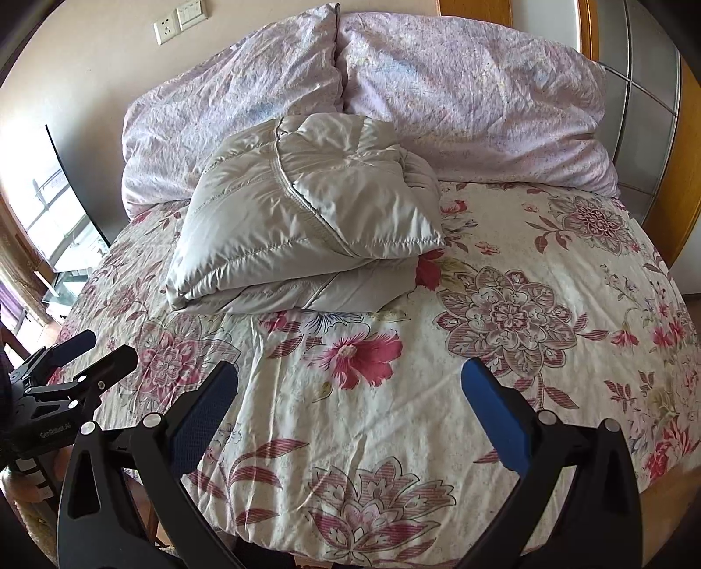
distance from camera to the spot at pixel <327, 431>: 18.9 cm.
foreground pick, the spot at pixel <349, 232> vs the spot at pixel <227, 100>: The spot at pixel <349, 232>.
camera-nearest of the spot at pixel <394, 469> and the spot at pixel <216, 124>: The spot at pixel <394, 469>.
straight-line distance the spot at pixel <125, 337> to the spot at pixel <227, 100>: 45.9 cm.
